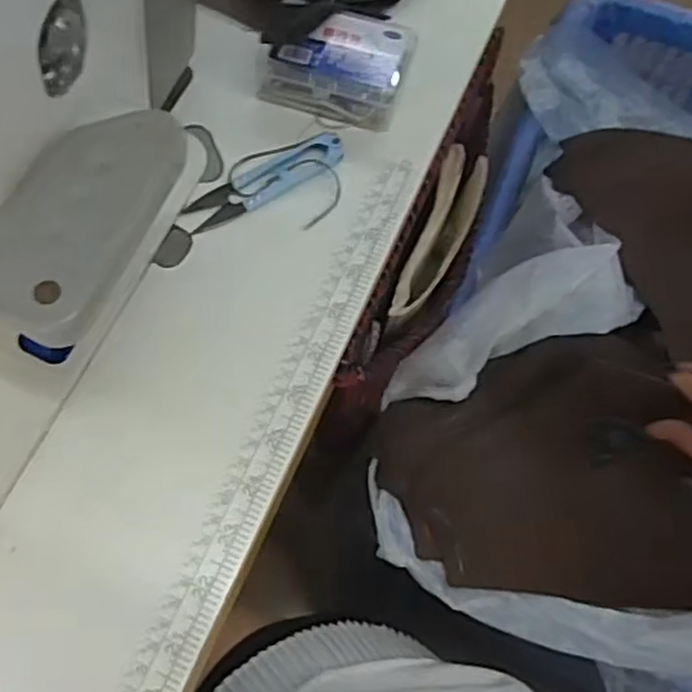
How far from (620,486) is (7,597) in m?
0.405

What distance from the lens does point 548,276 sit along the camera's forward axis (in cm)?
52.2

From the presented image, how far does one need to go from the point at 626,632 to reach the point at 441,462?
15.6cm

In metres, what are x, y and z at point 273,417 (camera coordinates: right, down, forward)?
(-0.037, 0.036, 0.368)

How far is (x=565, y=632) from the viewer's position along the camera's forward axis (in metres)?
0.505

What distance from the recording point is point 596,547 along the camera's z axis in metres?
0.534

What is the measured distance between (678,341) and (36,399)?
1.522ft

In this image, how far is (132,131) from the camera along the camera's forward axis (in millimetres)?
303

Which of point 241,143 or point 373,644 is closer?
point 241,143

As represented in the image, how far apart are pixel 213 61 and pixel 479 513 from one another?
1.142ft

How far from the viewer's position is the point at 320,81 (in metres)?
0.422

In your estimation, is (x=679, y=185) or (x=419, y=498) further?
(x=679, y=185)

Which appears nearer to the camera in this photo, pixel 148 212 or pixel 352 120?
pixel 148 212

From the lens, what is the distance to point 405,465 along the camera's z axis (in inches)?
20.78

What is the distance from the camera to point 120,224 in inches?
11.58

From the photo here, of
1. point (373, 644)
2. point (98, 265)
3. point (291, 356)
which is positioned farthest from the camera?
point (373, 644)

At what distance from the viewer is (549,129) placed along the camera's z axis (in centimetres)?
67.6

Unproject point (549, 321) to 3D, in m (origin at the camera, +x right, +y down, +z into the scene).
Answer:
(0.135, -0.017, 0.519)

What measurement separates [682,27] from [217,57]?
51.2 cm

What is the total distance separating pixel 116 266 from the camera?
297mm

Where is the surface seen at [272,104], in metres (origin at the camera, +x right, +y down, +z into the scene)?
(-0.046, -0.148, 0.446)

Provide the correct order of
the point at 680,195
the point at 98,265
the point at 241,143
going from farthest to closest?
1. the point at 680,195
2. the point at 241,143
3. the point at 98,265

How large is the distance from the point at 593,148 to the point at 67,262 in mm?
525
